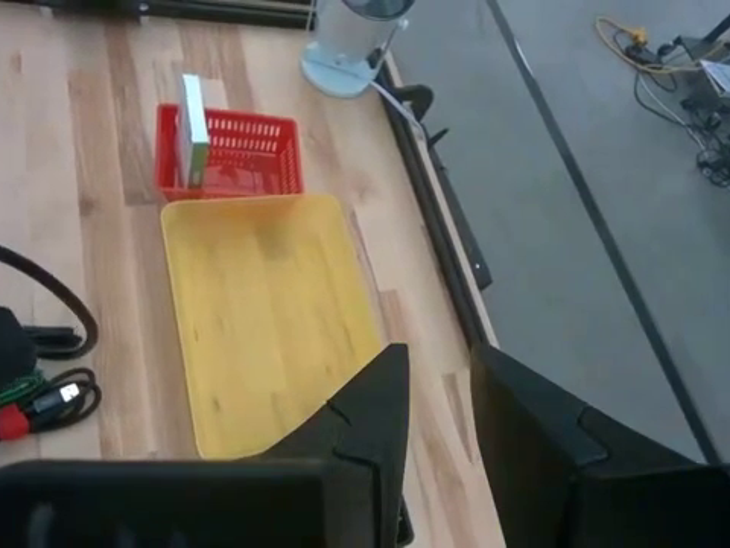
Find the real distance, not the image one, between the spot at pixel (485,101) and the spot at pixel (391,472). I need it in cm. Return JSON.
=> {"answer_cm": 232.7}
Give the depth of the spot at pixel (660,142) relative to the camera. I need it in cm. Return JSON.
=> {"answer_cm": 247.6}
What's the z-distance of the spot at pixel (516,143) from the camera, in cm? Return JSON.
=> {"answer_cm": 212.9}
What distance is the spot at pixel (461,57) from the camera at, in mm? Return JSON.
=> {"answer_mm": 2269}
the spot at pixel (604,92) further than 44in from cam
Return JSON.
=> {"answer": true}
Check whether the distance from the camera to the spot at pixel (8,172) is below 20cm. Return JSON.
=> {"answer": false}
